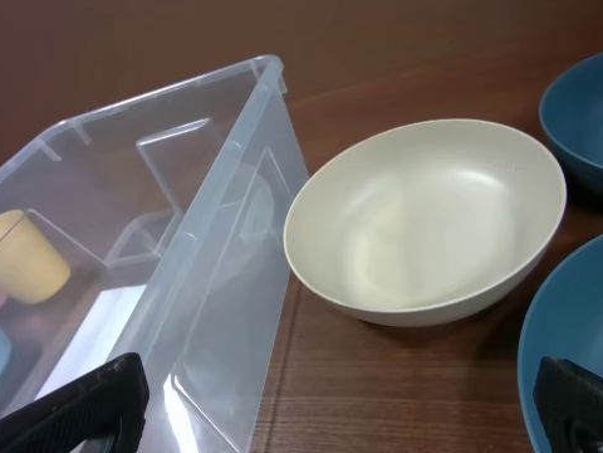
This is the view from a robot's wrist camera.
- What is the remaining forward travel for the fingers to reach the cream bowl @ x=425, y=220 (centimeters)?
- 24.1 cm
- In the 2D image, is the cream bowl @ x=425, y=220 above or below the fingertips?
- above
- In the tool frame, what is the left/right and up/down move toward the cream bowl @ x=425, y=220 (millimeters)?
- right: 60 mm, then down: 67 mm
